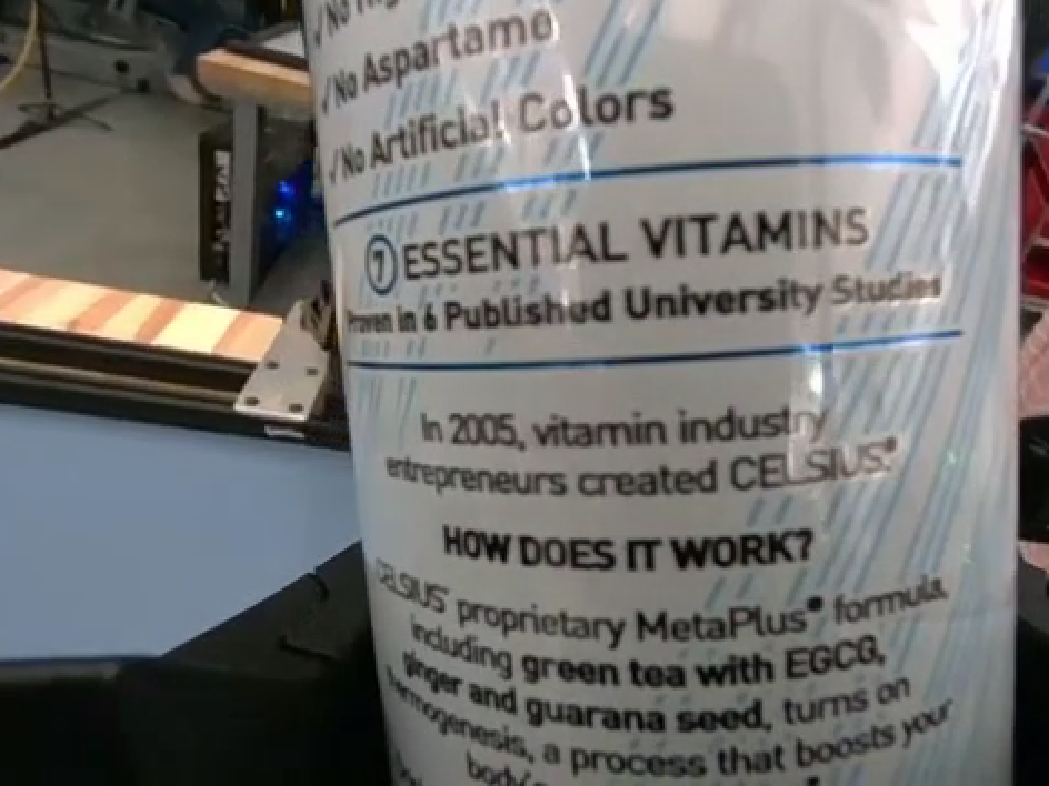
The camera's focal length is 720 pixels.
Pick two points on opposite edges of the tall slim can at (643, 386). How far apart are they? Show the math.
True span ≈ 5.3 cm
Endpoints: (347, 386), (1014, 386)
Span in the image = 1014 - 347 = 667 px
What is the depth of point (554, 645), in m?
0.050
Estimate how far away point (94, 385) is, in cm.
50.1
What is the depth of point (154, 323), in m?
0.576
